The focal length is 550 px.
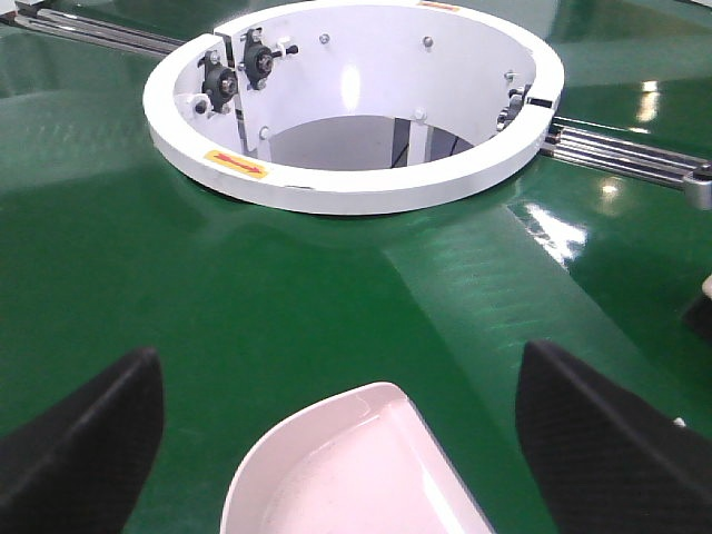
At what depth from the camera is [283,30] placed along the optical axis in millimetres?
1019

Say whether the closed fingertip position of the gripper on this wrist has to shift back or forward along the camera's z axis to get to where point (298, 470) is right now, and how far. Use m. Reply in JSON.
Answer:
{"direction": "forward", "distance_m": 0.265}

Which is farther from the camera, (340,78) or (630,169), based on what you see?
(340,78)

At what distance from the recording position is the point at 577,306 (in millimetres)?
505

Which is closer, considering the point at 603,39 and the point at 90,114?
the point at 90,114

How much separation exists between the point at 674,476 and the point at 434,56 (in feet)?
3.488

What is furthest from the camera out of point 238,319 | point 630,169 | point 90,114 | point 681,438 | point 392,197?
point 90,114

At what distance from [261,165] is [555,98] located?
40.5 cm

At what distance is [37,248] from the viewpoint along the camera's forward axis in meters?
0.575

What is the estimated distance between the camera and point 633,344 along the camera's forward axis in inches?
18.55

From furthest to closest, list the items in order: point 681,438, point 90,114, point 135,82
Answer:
point 135,82 > point 90,114 > point 681,438

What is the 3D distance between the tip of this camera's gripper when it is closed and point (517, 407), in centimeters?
4.7

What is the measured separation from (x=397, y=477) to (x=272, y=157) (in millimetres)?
838

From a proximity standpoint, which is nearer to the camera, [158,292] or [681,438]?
[681,438]

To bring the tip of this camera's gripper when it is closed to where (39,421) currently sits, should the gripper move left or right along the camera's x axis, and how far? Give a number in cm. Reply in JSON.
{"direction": "left", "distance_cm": 4.6}

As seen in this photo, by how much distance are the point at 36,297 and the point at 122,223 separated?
0.395ft

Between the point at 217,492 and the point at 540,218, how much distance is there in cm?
42.4

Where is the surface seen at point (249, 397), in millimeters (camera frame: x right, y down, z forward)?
(-72, 123, 436)

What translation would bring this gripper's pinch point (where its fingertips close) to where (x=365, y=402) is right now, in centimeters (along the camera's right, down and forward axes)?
(1.7, 8.7, 28.2)

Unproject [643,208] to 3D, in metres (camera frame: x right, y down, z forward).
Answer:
(0.336, -0.038, 0.614)

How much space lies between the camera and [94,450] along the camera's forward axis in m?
0.085

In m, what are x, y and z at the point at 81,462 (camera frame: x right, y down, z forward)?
(-0.038, 0.032, 0.082)

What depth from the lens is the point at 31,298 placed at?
20.51 inches

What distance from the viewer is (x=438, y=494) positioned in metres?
0.368

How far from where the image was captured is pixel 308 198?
59.3 cm

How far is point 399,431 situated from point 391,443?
0.037 ft

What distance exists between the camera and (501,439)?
40.1 cm
